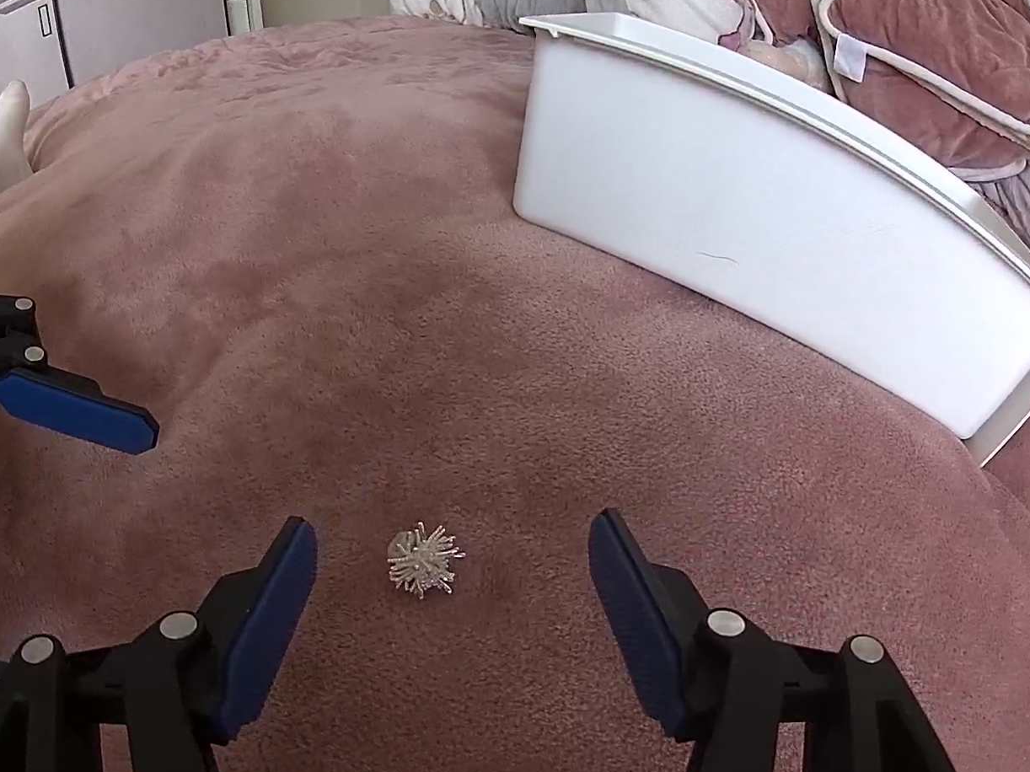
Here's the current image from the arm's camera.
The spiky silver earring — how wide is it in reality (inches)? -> 0.8
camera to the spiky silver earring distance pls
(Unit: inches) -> 5.3
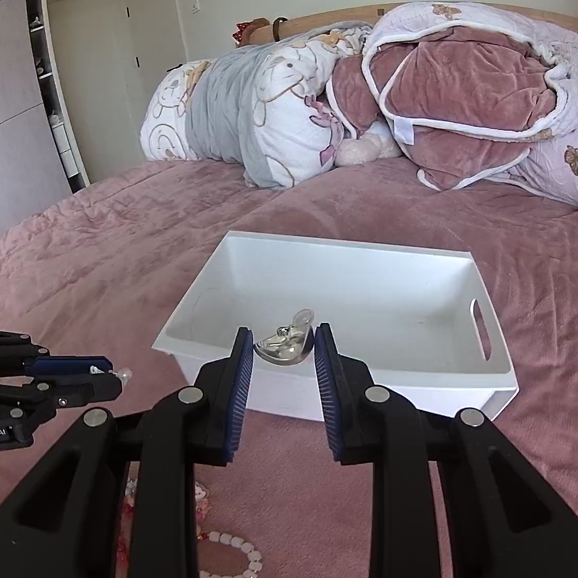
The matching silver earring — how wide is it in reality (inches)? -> 0.9
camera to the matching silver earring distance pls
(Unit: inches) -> 4.9
